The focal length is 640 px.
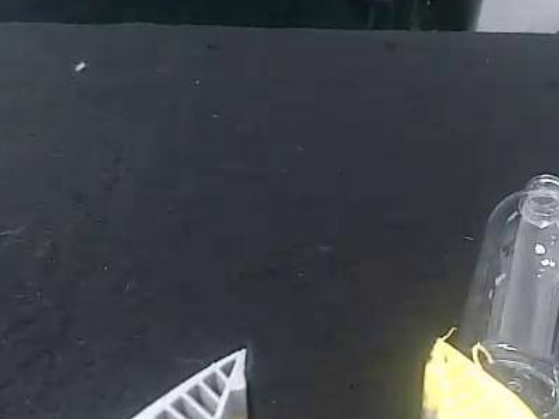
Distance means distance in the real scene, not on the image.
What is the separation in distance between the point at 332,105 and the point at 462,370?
0.856ft

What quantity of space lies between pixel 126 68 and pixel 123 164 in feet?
0.301

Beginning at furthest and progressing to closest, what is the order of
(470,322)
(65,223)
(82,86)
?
(82,86) → (65,223) → (470,322)

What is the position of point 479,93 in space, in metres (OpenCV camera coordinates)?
(0.116, -0.067, 0.373)

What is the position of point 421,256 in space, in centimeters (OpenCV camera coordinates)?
(6.1, 2.0, 27.4)

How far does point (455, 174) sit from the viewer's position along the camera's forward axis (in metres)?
0.317

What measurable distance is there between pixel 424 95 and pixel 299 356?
19.6cm

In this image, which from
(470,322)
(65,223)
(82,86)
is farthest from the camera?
(82,86)

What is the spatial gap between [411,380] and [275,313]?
0.193ft

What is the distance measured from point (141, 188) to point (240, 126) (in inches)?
2.68

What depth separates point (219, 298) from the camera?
259 mm

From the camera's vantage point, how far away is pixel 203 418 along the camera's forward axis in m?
0.105

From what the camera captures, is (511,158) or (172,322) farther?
(511,158)

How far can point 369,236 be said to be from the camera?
28.4 centimetres

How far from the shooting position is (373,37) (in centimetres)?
42.3

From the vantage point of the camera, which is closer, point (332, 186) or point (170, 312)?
point (170, 312)

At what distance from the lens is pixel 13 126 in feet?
1.145

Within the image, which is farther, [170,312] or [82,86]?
[82,86]

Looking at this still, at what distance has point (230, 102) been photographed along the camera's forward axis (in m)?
0.366

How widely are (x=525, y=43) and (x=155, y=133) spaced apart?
0.809 ft

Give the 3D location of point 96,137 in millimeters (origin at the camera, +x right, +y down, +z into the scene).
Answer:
(-94, -37, 342)

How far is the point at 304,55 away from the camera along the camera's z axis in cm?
40.5

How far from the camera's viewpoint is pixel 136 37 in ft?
1.382
